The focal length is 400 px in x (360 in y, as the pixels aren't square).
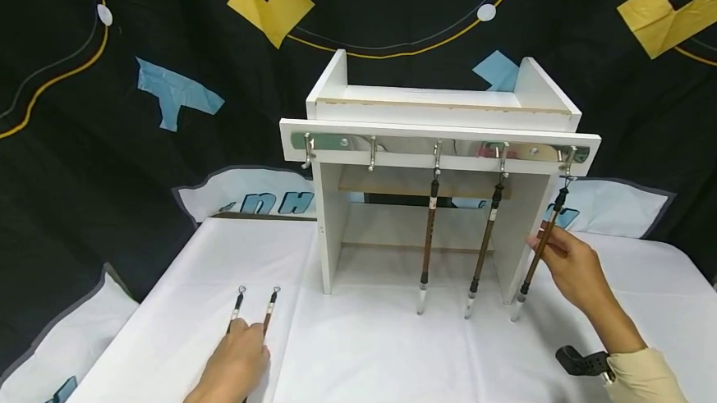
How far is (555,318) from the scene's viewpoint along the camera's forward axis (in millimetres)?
652

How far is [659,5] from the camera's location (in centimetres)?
50.8

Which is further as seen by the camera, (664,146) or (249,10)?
(664,146)

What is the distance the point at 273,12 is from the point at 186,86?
19.6 centimetres

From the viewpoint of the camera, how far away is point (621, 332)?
0.449 m

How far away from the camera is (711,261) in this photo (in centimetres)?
69.7

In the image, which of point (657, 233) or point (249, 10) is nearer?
point (249, 10)

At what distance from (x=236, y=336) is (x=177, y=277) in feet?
0.786

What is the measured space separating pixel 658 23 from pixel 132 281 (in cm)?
92.1

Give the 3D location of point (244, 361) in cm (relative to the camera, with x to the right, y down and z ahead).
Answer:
(-13.9, 21.8, 52.7)

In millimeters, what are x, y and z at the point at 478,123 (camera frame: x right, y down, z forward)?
(142, -103, 453)

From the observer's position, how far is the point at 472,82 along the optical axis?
2.200 feet

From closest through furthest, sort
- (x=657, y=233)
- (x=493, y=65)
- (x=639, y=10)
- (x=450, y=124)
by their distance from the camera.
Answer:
(x=450, y=124)
(x=639, y=10)
(x=493, y=65)
(x=657, y=233)

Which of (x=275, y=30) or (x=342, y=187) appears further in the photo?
(x=342, y=187)

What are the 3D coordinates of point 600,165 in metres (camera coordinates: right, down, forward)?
(0.449, -0.073, 0.706)

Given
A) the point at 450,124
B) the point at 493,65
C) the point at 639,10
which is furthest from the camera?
the point at 493,65

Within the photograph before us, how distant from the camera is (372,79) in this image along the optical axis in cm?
69.8

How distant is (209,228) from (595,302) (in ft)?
2.325

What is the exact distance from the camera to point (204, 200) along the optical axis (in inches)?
34.04

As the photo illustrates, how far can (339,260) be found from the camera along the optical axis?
785mm

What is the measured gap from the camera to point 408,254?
0.801m

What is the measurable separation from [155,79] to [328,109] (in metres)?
0.322

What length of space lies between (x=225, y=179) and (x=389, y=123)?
510 millimetres
